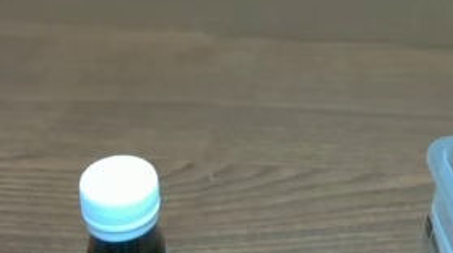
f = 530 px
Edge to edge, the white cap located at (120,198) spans 29 millimetres.
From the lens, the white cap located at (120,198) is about 195 millimetres away.
